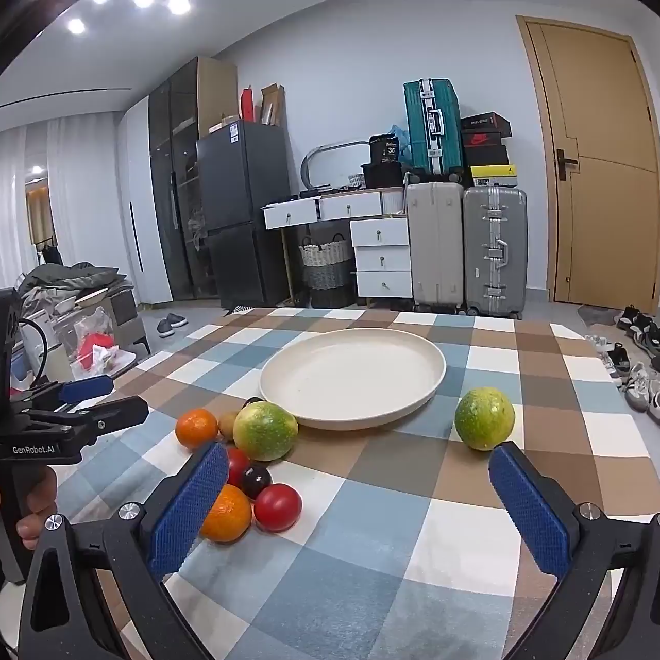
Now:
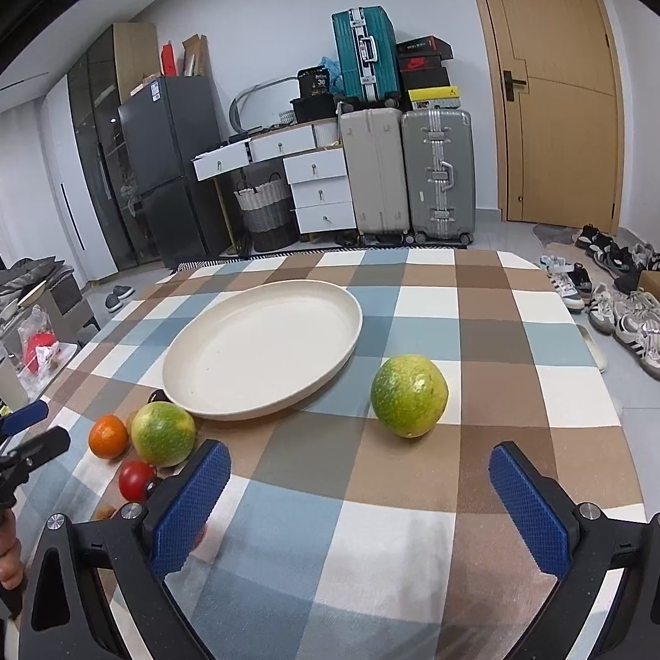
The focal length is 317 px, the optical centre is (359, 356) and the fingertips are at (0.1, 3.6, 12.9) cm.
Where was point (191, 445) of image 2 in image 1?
[290, 445]
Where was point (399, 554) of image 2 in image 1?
[479, 542]
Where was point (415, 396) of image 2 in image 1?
[491, 413]
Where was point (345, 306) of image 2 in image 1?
[428, 354]
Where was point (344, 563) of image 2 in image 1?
[432, 549]
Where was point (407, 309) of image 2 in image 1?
[477, 363]
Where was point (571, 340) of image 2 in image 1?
[611, 394]
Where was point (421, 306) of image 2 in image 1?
[488, 362]
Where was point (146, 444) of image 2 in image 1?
[253, 435]
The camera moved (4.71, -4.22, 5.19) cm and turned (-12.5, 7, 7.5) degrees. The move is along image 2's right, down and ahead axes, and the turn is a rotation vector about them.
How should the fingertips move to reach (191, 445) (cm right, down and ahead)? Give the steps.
Match in image 1: (290, 445)
Lens distortion: too large to triangulate
Depth by eye ≈ 22.0 cm
Right of the camera ≈ -13.4 cm
Down from the camera ≈ 7.1 cm
Offset = (right, down, depth) − fingertips = (-13.4, 7.1, 22.0) − (0.1, 3.6, 12.9) = (-13.5, 3.5, 9.1) cm
Would the fingertips close on that exact spot? no
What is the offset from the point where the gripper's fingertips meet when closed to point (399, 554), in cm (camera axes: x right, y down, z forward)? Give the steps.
Match in image 1: (479, 542)
Lens distortion: significant, but it mostly cancels in the depth
Corrected for the turn = (479, 542) rotated by (12.5, -7, -7.5) degrees = (444, 441)
Parallax in y = 441 − 554 = -113 px
Pixels from centre = 441 − 356 = 85 px
Depth = (focal length × move down − pixels from centre × move ahead) ÷ parallax = (317 × (-4.22) − 85 × 5.19) ÷ (-113) = (-1337.74 − 441.15) ÷ (-113) = -1778.89 ÷ (-113) = 15.7 cm
Right of the camera ≈ 2.3 cm
Down from the camera ≈ 11.4 cm
Offset = (right, down, depth) − fingertips = (2.3, 11.4, 15.7) − (0.1, 3.6, 12.9) = (2.2, 7.8, 2.8) cm
Would the fingertips close on that exact spot? no
